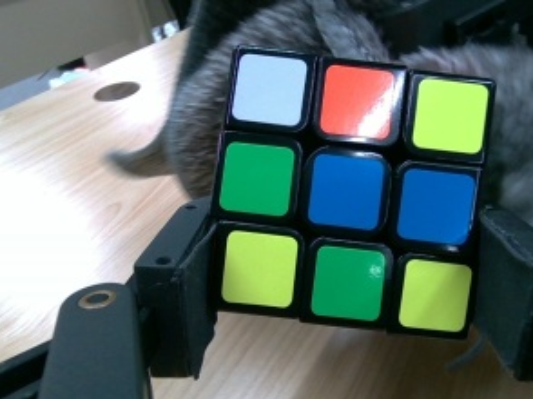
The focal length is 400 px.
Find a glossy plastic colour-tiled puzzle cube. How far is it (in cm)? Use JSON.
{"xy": [352, 187], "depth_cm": 8.6}
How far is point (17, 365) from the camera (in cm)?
6.2
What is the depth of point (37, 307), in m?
0.210
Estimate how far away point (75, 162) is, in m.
0.320
